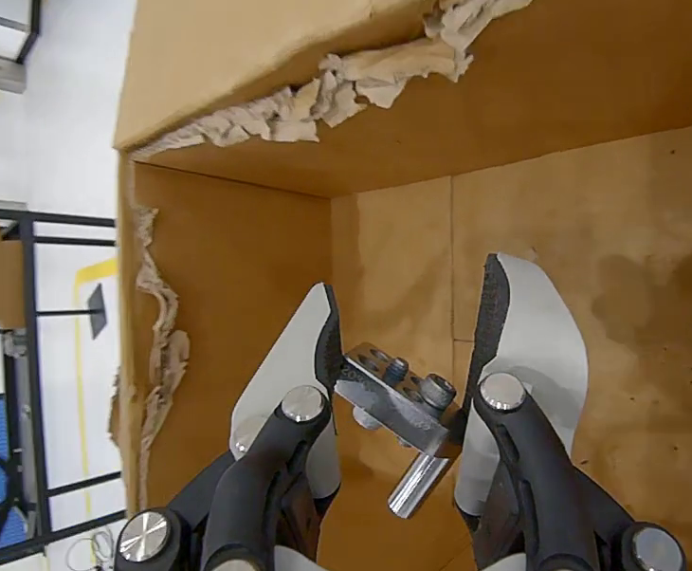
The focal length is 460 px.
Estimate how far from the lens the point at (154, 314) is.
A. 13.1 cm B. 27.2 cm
B
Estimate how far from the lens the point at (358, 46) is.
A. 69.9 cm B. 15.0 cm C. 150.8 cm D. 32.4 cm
B
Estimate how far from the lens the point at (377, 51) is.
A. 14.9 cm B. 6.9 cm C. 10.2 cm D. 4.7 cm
A
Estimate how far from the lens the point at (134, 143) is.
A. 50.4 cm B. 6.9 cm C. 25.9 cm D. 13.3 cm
C
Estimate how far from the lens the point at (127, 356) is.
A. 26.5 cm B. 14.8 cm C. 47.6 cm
A
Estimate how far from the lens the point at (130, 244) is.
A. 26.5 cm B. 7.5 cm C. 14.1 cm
A
